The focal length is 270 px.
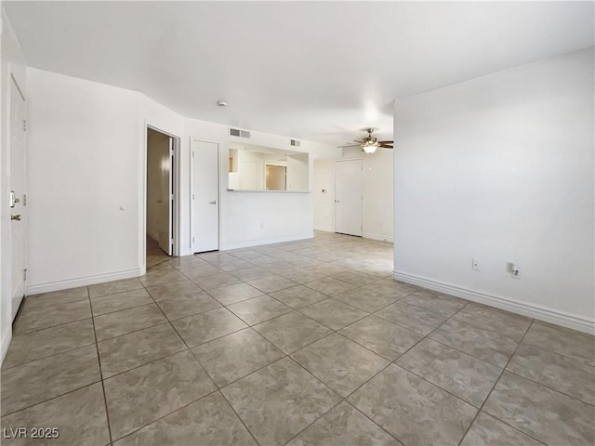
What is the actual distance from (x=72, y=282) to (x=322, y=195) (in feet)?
21.7

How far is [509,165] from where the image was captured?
271cm

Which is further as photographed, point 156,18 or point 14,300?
point 14,300

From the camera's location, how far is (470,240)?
3.00 metres

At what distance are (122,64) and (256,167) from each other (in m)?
5.30

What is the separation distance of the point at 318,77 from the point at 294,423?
3.13 m

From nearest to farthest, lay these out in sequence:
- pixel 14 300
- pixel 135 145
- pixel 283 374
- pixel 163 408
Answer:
1. pixel 163 408
2. pixel 283 374
3. pixel 14 300
4. pixel 135 145

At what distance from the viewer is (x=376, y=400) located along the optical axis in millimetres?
1520

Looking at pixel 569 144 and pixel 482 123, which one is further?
pixel 482 123

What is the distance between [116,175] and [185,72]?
5.07 ft

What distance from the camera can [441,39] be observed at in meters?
2.25

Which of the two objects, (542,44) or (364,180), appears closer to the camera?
(542,44)

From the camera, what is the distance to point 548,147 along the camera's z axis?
8.18 feet

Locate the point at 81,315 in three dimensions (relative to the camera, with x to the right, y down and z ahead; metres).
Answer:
(-1.99, 0.85, 2.51)

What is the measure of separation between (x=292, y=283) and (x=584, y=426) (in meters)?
2.62

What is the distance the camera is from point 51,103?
9.73 ft

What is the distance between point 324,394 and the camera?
1.56 meters

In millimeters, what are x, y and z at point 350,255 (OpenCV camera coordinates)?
(1000, 628, 5176)

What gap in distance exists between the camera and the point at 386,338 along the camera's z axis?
218 cm

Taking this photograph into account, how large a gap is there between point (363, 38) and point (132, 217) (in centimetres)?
334

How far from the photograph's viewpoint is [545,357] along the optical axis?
6.42 ft

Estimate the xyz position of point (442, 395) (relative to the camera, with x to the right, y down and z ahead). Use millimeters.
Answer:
(836, 991, 1562)

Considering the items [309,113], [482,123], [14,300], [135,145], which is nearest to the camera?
[14,300]
